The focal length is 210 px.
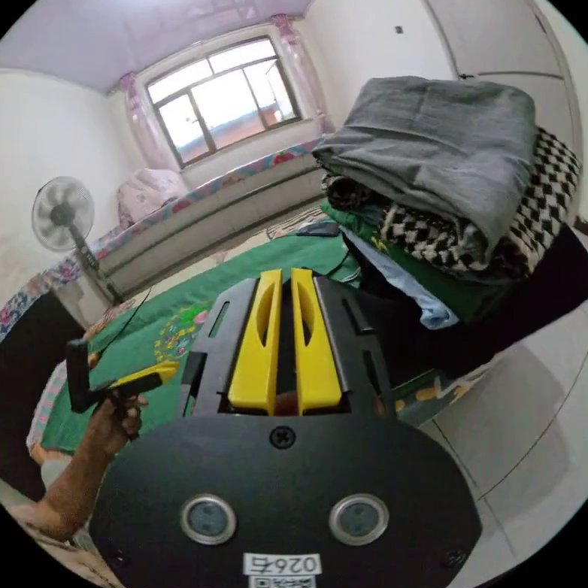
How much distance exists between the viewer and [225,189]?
1.401 m

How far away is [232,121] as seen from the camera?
2546 millimetres

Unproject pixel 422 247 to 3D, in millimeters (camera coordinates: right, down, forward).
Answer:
(162, -56, 235)

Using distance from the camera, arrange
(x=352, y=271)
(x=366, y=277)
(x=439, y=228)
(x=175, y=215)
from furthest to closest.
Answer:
1. (x=175, y=215)
2. (x=352, y=271)
3. (x=366, y=277)
4. (x=439, y=228)

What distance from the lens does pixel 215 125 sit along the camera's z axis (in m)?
2.509

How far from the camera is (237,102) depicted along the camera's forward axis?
2397 millimetres

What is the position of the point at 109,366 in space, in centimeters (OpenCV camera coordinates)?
(-78.8, 32.7, 67.9)

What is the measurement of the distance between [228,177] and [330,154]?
127.2cm

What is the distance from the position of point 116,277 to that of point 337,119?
3.489 m

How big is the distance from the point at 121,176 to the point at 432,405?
3.541 m

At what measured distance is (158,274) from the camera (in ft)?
5.210

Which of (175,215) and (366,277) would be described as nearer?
(366,277)

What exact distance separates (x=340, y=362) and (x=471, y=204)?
183 millimetres

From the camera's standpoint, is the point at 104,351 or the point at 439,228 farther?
the point at 104,351

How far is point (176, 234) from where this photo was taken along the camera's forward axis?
4.839ft

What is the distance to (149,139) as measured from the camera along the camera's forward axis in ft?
7.042

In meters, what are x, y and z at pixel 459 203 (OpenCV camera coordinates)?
(0.152, -0.079, 0.148)

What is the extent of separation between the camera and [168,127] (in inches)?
90.83

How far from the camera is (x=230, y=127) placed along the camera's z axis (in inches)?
101.79

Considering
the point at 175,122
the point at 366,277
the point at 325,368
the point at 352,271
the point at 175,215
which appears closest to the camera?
the point at 325,368

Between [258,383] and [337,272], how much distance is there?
2.053 feet

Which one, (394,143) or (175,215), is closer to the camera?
(394,143)

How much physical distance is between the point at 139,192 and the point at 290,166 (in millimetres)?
1877
